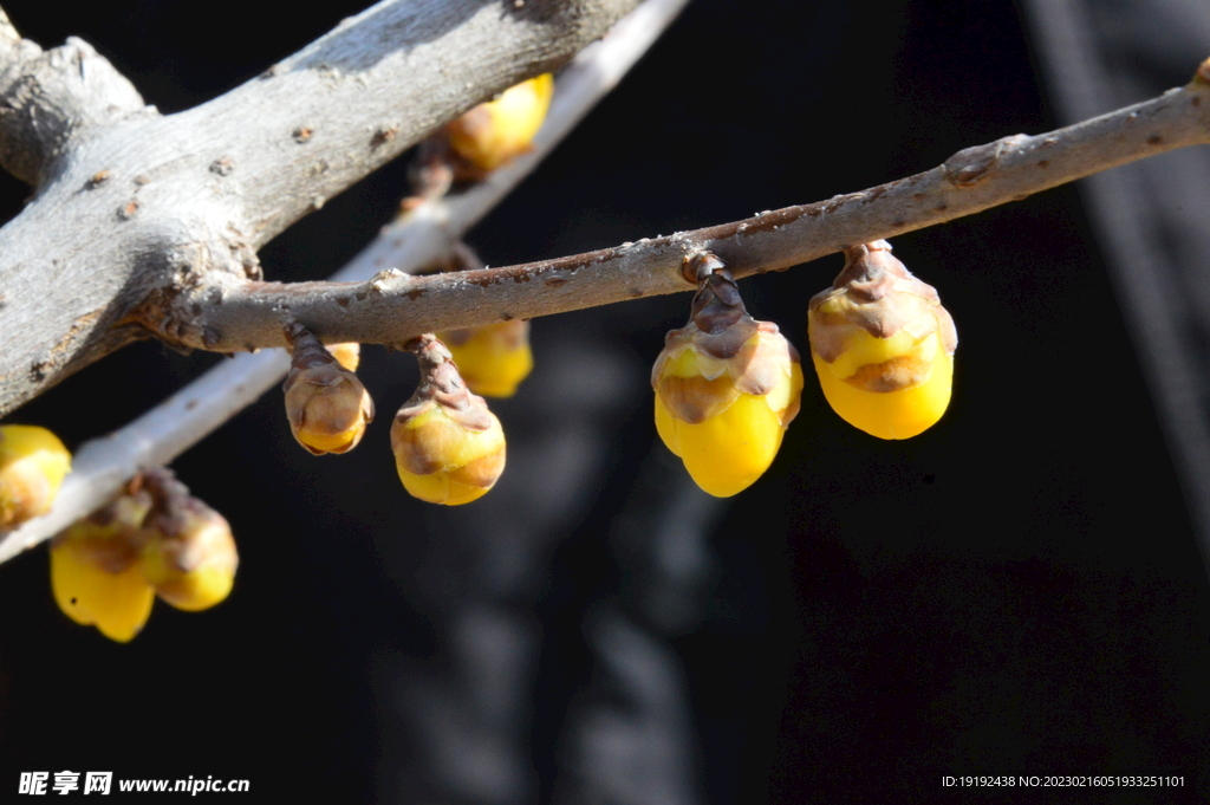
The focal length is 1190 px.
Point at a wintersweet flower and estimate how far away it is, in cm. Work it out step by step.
Location: (883, 345)
Edge pixels: (858, 246), (906, 437)
Apparent size = sqrt((906 - 858)^2 + (437 - 246)^2) = 197 px
Physical size ≈ 1.4 cm
Depth = focal length * physical size / apparent size = 1190 * 1.4 / 197 = 8.5 cm
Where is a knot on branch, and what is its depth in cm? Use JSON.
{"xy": [977, 161], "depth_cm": 7.4}
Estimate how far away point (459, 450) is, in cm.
9.8
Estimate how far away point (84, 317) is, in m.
0.10
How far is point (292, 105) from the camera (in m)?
0.12
